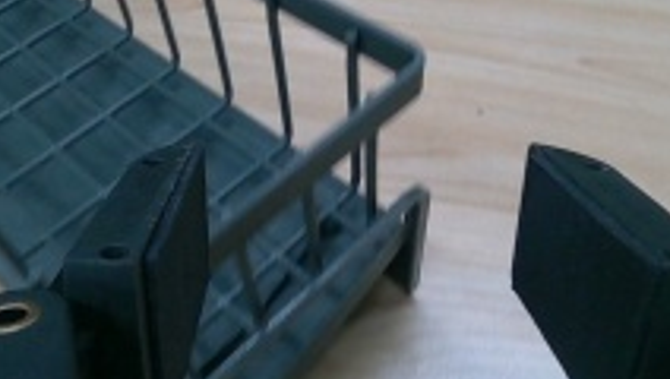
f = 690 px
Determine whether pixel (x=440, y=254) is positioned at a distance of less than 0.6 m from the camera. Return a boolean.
true
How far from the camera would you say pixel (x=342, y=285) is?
19.0 cm or so.
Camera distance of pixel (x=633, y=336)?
Its depth is about 7.4 cm.
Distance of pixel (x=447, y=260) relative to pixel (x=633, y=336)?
My estimate is 15.7 cm.
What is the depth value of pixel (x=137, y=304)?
Looks like 7.4 cm.
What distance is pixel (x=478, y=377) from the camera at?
It's about 20.6 cm away.
